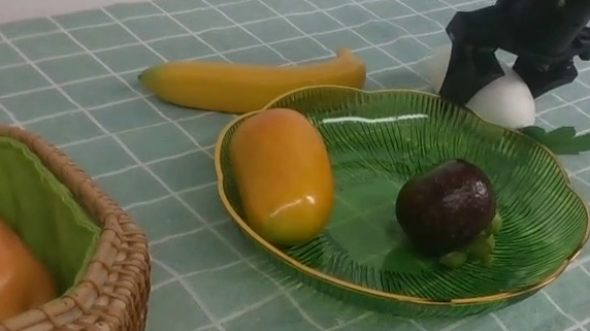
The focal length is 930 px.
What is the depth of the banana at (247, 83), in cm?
74.1
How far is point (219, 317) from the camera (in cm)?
55.5
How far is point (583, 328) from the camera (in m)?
0.617
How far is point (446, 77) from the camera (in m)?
0.713
